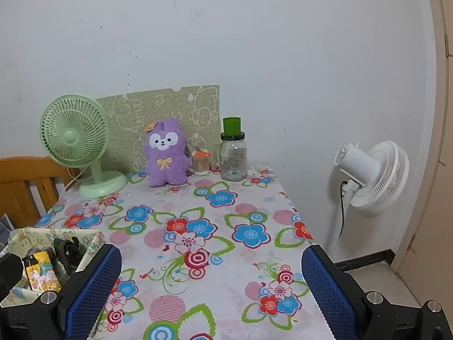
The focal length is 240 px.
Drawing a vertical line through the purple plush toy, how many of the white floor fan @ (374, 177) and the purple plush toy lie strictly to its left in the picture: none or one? None.
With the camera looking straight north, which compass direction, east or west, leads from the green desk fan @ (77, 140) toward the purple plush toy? East.
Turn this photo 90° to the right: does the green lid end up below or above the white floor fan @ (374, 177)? Above.
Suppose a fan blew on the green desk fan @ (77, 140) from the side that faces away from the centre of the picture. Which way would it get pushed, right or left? Right.
